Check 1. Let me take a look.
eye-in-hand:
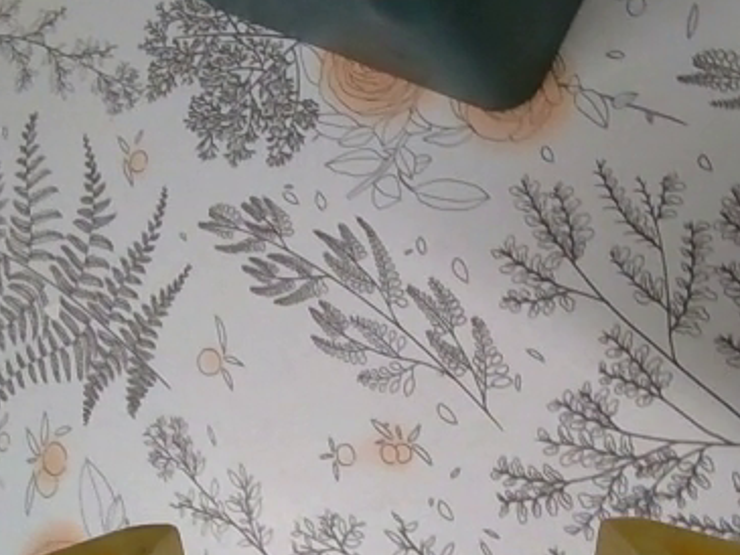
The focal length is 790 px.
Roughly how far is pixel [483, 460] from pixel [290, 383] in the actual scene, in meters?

About 0.059 m, straight-line.

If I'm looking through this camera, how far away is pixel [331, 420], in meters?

Roughly 0.216 m.

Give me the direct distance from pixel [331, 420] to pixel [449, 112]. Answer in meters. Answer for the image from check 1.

Estimated: 0.090 m.

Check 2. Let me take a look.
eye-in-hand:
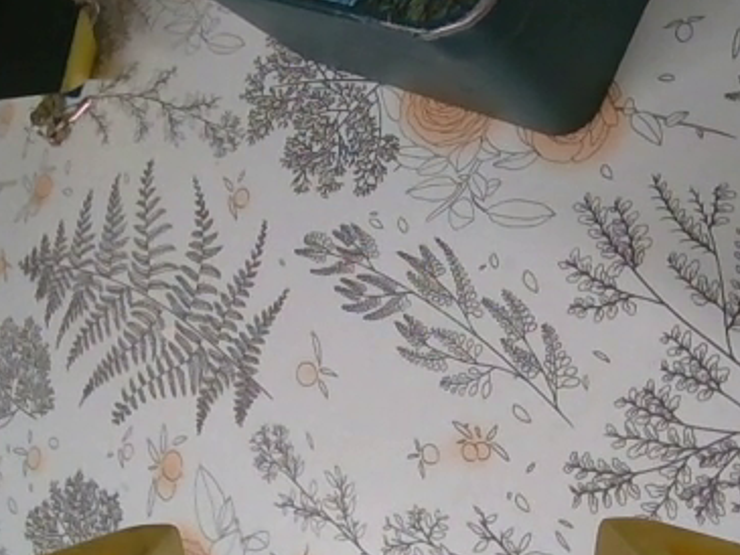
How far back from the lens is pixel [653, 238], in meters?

Around 0.208 m.

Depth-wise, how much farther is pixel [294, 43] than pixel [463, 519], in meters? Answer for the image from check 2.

By about 0.034 m.

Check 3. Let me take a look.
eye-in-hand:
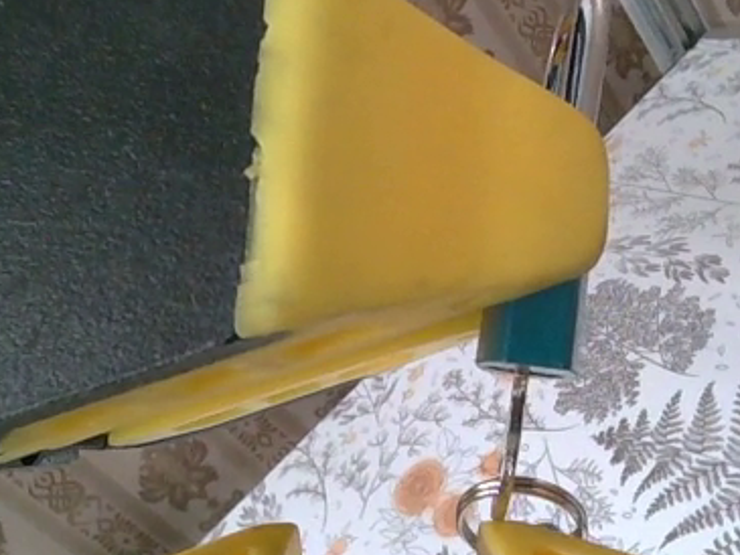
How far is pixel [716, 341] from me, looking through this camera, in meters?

Roughly 0.436 m.

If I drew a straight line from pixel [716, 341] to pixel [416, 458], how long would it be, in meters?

That's roughly 0.204 m.

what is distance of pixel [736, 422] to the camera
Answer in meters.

It's 0.391 m away.

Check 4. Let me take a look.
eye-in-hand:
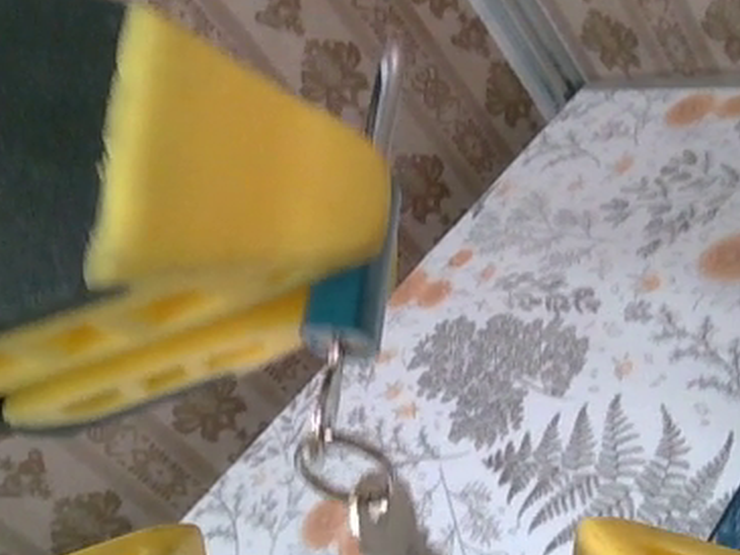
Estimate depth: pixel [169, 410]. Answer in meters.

Looks like 0.699 m.

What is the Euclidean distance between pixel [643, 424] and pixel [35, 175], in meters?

The distance is about 0.398 m.

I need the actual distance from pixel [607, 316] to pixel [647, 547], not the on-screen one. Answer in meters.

Around 0.435 m.

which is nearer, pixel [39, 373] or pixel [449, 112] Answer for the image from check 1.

Pixel [449, 112] is closer.

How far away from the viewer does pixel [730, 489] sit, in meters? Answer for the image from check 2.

Close to 0.187 m.

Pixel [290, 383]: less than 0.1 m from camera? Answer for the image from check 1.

No

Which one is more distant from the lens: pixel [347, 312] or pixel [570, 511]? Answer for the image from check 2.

Pixel [347, 312] is deeper.

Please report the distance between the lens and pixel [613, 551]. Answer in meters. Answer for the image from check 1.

About 0.088 m.

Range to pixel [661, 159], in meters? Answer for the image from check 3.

That's 0.589 m.

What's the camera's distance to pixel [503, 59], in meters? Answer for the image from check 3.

Roughly 0.697 m.

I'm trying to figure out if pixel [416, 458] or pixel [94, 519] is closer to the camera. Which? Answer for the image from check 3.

Pixel [416, 458] is nearer.

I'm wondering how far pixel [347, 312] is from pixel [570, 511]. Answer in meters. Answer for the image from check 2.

Approximately 0.093 m.

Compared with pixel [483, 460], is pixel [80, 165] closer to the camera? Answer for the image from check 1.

No

